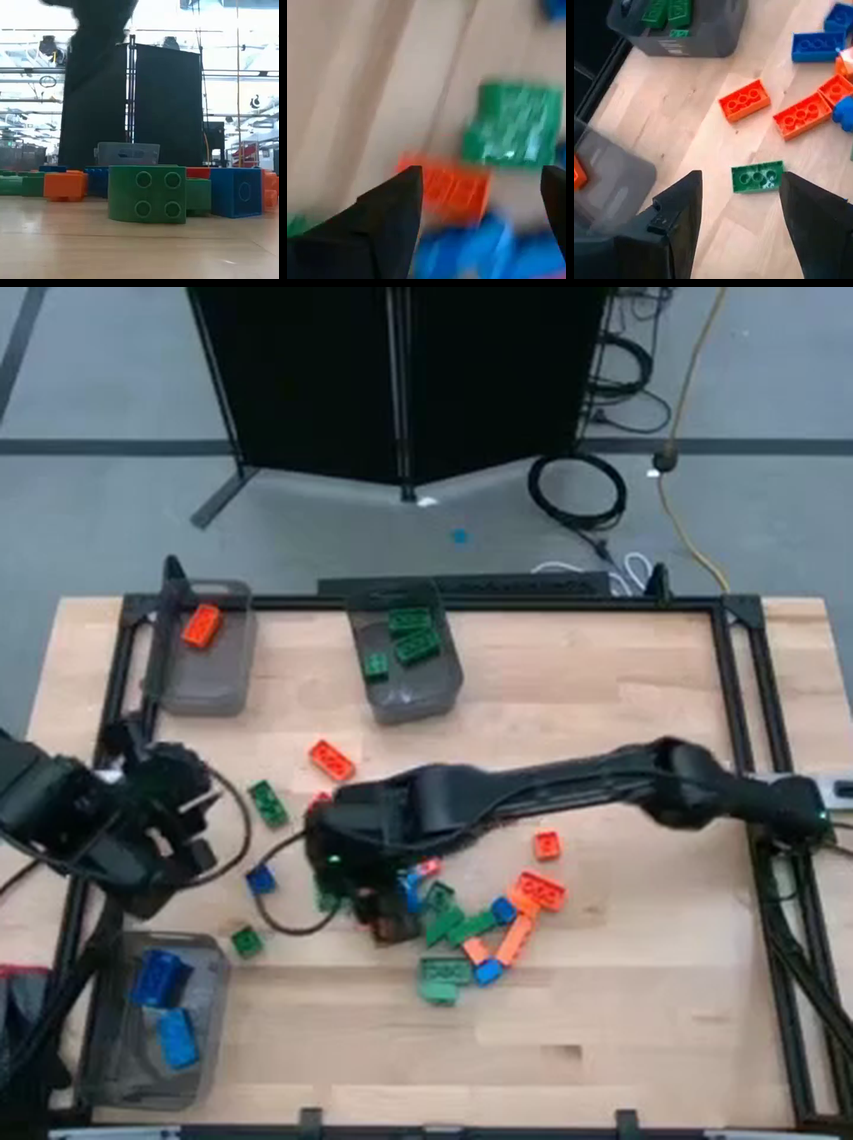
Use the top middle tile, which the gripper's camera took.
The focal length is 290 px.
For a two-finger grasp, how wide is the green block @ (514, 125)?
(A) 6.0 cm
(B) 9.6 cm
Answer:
(A) 6.0 cm
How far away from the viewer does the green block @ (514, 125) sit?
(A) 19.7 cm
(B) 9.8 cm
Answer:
(A) 19.7 cm
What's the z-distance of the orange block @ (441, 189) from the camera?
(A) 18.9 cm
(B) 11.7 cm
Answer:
(A) 18.9 cm
